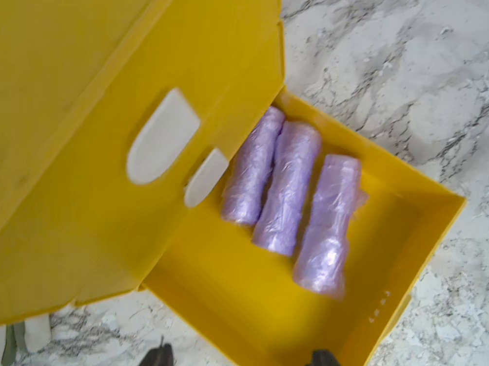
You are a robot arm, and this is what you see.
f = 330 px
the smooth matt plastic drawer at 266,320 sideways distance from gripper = right 2.9 centimeters
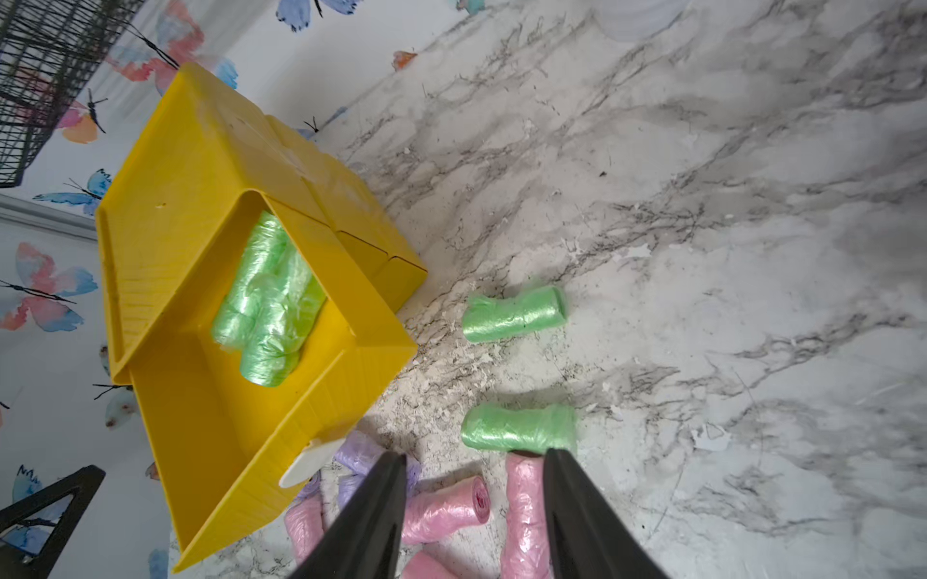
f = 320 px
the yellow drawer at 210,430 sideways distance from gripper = left 21.0 centimeters
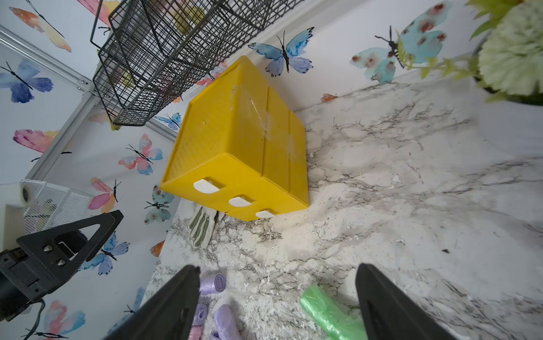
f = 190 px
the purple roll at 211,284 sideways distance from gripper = left 14.1 centimeters
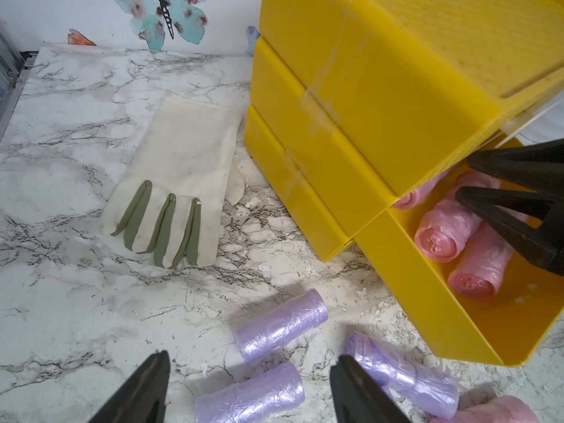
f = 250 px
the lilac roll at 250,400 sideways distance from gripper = right 0.2 centimeters
